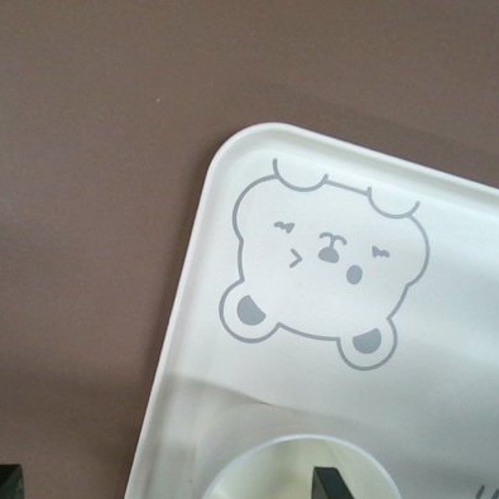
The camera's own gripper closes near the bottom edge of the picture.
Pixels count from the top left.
In this picture, the tray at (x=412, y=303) is left of the gripper or right?
=> right
Tool tip moves 0.04 m along its heading. Still short of the tray afterwards? Reply YES or NO.
=> YES
